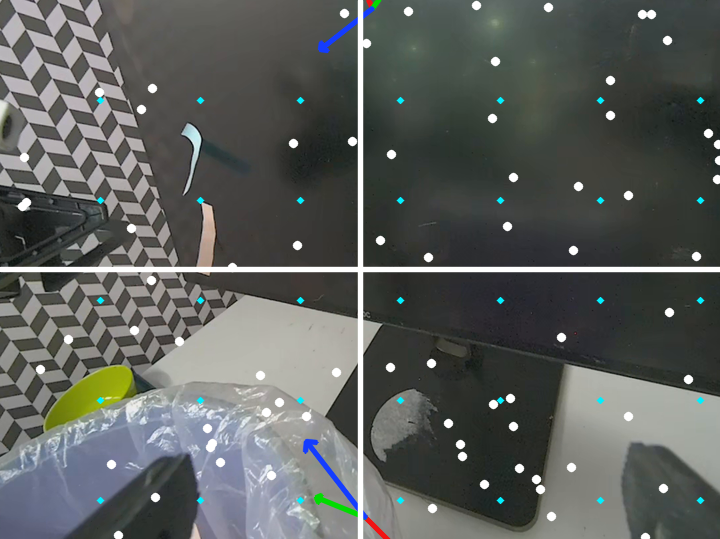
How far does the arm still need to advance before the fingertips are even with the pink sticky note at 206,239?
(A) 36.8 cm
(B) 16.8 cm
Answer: (A)
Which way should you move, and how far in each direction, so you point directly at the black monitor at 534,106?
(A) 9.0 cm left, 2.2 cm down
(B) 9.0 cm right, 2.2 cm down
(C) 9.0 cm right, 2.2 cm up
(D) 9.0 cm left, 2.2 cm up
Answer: (C)
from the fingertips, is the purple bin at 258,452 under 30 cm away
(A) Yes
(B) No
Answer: (A)
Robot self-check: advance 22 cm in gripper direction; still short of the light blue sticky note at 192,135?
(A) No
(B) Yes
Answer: (B)
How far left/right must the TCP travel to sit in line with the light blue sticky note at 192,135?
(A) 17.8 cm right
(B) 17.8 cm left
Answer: (B)
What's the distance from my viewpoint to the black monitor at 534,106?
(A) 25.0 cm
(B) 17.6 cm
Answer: (A)
